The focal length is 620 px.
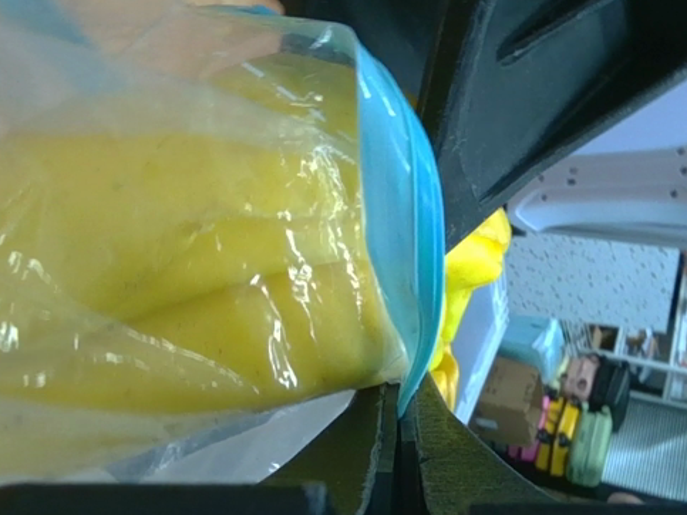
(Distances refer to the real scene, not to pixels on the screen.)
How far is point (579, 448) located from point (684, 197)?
12.887ft

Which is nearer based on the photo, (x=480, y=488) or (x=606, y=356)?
(x=480, y=488)

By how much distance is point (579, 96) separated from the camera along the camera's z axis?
4.93 inches

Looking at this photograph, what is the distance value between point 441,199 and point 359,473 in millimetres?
53

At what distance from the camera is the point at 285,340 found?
109 mm

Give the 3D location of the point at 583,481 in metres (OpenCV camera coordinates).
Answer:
(1.579, 1.471, 3.811)

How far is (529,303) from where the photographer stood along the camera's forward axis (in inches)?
114.03

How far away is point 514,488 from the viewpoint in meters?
0.07

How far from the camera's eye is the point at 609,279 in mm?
2628

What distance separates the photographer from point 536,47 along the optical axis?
11.5 cm

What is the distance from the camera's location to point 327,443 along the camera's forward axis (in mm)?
90

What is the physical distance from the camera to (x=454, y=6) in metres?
0.10

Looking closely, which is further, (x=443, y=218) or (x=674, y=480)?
(x=674, y=480)

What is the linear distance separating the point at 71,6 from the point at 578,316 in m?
2.83

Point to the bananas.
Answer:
(117, 273)

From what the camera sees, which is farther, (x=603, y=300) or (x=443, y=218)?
(x=603, y=300)

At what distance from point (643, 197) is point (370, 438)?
0.44 metres

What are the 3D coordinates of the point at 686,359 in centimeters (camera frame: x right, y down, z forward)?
(235.6, 69.6, 396.1)
